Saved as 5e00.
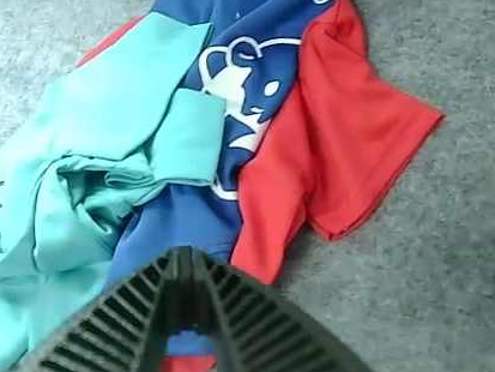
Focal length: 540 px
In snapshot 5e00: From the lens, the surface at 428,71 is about 34.0 cm away.
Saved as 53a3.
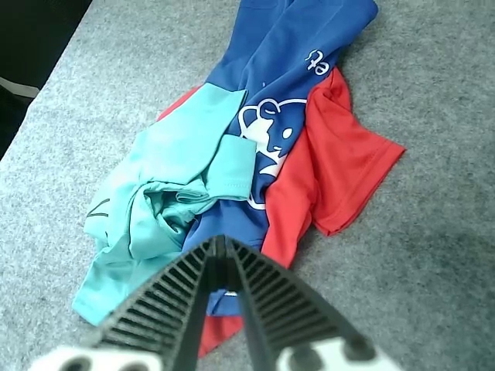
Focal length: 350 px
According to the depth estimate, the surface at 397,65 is 33.7 cm from the camera.
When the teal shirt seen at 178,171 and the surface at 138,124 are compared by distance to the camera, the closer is the teal shirt seen at 178,171.
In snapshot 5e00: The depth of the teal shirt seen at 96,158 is 29.9 cm.
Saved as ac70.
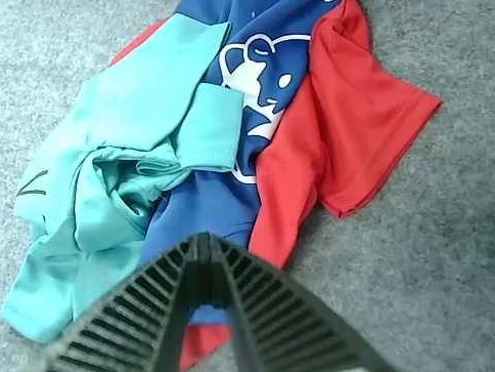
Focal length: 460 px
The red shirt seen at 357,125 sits 29.9 cm from the camera.
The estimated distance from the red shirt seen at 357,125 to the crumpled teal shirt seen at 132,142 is 14.5 cm.
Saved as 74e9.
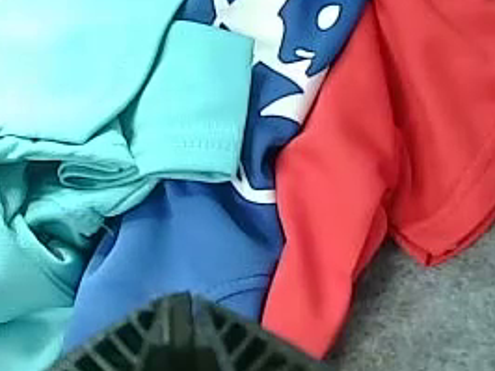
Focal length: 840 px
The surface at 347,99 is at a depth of 29.8 cm.
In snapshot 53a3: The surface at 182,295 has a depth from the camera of 9.9 cm.
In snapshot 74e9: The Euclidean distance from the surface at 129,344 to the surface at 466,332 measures 19.4 cm.
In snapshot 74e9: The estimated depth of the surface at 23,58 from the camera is 31.7 cm.
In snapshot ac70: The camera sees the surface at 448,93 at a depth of 30.6 cm.
